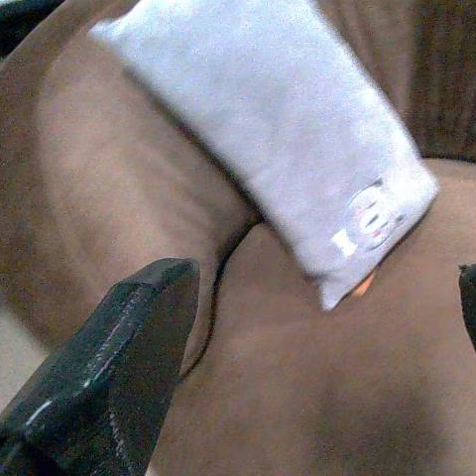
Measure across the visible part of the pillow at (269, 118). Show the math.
Real span ≈ 21.2 cm
Edges: (220, 161), (350, 50)
Span in the image = √((350 - 220)² + (161 - 50)²) = 171 px
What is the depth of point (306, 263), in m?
0.49
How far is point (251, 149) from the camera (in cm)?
45.5
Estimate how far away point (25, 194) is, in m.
0.35
